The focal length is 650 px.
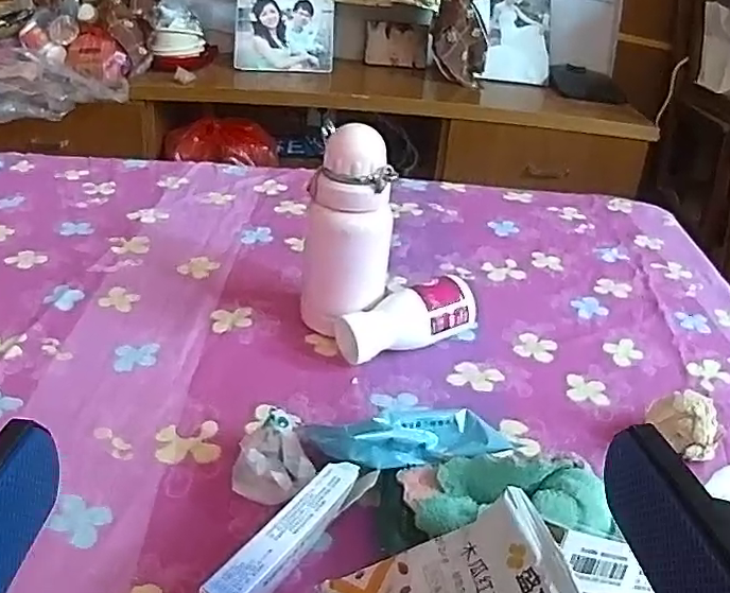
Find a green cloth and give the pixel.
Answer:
(494, 481)

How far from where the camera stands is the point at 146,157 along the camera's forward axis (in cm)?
147.5

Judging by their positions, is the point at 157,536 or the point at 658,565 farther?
the point at 157,536

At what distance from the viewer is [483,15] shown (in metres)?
1.522

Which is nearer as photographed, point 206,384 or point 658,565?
point 658,565

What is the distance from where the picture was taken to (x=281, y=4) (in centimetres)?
152.9

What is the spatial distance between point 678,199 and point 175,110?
1397 millimetres

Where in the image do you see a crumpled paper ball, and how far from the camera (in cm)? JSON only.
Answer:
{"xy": [687, 421], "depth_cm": 41.1}

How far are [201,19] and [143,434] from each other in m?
1.431

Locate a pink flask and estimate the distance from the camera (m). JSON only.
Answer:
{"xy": [344, 228], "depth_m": 0.484}

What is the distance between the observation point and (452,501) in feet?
1.117

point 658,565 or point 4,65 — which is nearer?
point 658,565

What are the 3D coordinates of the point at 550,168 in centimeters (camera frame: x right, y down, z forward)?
(45.8, -31.1, 154.4)

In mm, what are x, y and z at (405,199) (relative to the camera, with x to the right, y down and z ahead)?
(51, -119, 799)

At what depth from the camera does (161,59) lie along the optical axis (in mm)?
1464

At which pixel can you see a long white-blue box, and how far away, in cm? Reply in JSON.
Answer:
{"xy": [278, 552], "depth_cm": 29.2}

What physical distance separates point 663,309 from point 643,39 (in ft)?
4.567

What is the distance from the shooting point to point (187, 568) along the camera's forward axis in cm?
32.6

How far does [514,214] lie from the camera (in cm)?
78.7

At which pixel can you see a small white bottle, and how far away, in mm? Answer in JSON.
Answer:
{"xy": [411, 320], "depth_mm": 500}

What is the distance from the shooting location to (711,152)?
1500 mm

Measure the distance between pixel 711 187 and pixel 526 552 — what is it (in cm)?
151.0
